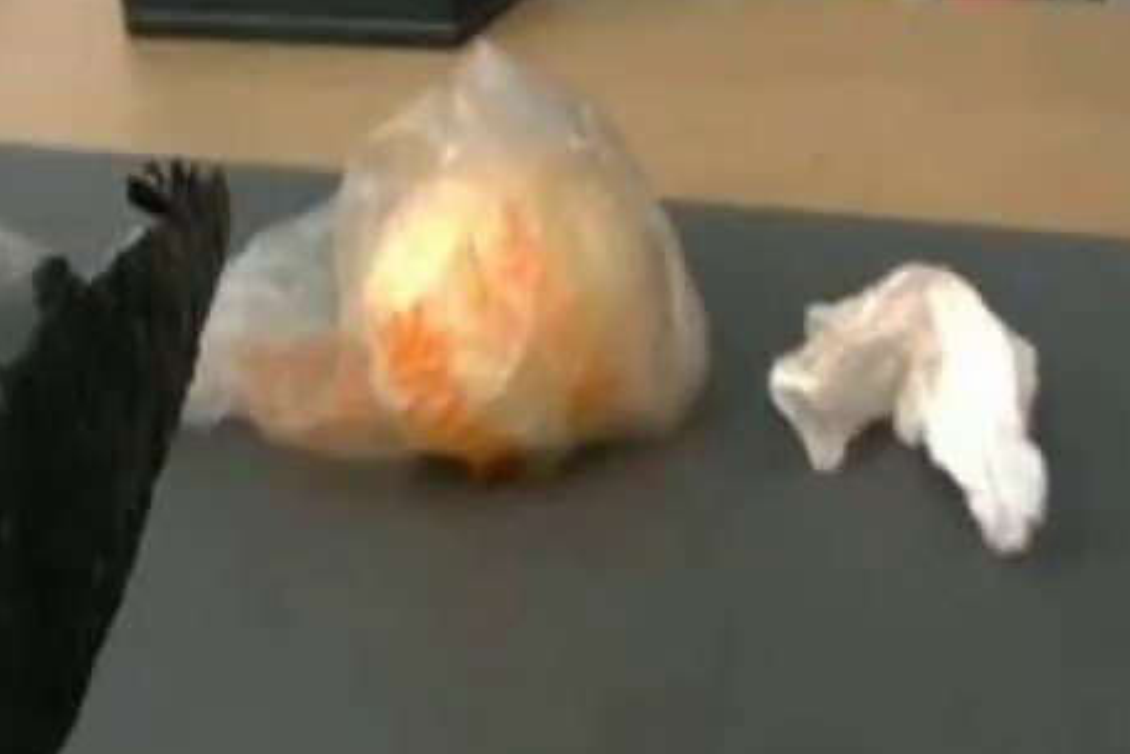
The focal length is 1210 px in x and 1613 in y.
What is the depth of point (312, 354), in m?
0.280
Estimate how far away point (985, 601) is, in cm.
24.0
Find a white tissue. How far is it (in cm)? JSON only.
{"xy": [911, 352], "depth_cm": 28.8}
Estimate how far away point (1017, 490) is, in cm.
25.1
